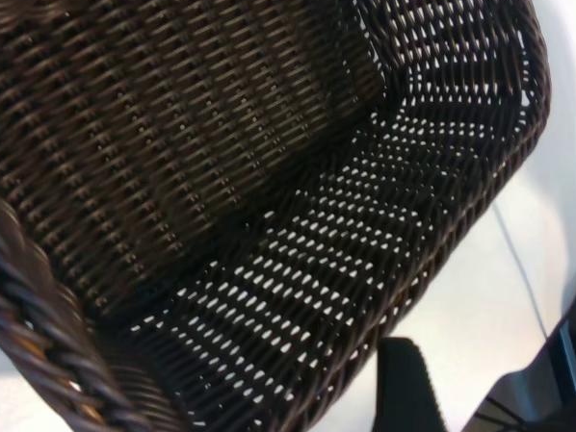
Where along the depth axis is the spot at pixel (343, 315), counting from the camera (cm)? Its depth is about 15.5 cm.
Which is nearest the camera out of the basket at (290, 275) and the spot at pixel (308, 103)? Going with the basket at (290, 275).
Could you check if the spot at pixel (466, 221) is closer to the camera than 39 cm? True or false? True.
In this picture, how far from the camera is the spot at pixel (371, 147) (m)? Around 0.207 m.
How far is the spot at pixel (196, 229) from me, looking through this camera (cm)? It's roughly 18.1 cm from the lens.
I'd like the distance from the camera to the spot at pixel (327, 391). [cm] It's roughly 14.2 cm from the lens.
